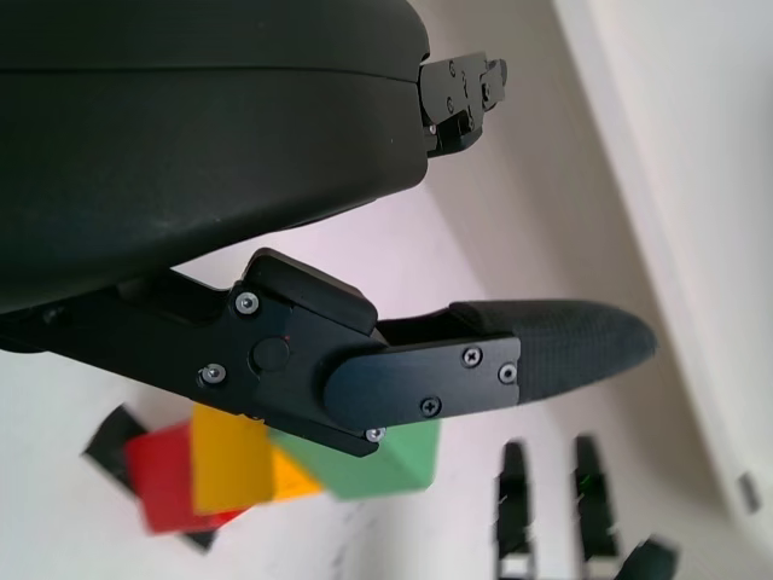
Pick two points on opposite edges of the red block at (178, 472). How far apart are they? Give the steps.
True size ≈ 4.6 cm
Edge pixels: (163, 429), (198, 531)
Size in the image = sqrt((198 - 163)^2 + (531 - 429)^2) = 108 px
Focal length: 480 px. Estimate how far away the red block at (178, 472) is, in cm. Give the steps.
Depth = focal length * true size / size in the image = 480 * 4.6 / 108 = 20.4 cm
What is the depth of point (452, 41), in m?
0.535
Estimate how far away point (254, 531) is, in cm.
26.7
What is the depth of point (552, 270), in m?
0.654
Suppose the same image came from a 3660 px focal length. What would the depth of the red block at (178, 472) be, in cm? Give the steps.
Depth = focal length * true size / size in the image = 3660 * 4.6 / 108 = 155.9 cm
